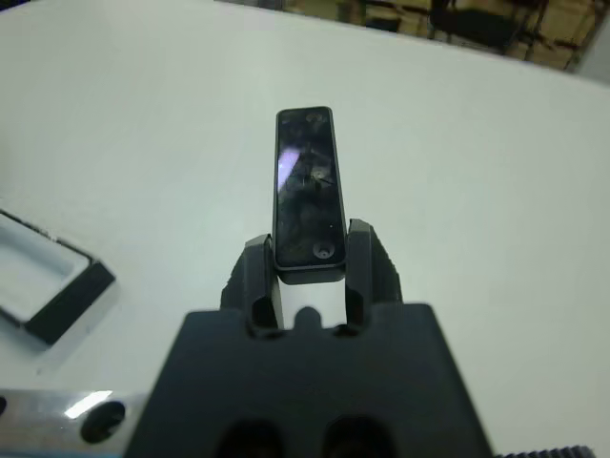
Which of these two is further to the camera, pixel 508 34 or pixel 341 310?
pixel 508 34

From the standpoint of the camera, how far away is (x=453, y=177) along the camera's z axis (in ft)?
0.83

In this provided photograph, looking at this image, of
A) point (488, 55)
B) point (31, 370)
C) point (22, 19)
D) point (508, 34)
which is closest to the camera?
point (31, 370)

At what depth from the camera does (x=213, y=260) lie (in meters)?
0.19

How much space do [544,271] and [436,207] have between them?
85 mm

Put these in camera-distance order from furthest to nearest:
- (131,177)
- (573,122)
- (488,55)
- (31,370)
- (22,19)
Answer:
(22,19), (488,55), (573,122), (131,177), (31,370)

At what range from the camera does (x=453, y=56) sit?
1.454 ft

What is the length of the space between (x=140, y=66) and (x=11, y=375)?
0.39 m

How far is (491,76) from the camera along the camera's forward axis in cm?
40.3

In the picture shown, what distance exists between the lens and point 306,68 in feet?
1.27

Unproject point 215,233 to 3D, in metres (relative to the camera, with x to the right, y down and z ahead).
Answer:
(-0.071, -0.008, 0.202)

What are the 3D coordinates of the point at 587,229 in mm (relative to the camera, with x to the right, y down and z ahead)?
(218, -12, 222)

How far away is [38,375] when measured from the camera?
0.463ft

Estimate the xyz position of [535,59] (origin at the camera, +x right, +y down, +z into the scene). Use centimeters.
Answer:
(163.8, -137.6, 205.2)

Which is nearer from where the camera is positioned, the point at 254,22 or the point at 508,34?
the point at 254,22

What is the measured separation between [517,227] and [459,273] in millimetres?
73

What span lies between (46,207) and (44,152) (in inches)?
3.18

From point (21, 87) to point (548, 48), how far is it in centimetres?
289.9

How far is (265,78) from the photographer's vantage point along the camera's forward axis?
360 millimetres

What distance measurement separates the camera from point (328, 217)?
0.11 m

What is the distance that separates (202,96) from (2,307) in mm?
273

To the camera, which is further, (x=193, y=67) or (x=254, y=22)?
(x=254, y=22)

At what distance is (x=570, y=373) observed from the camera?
0.15 m
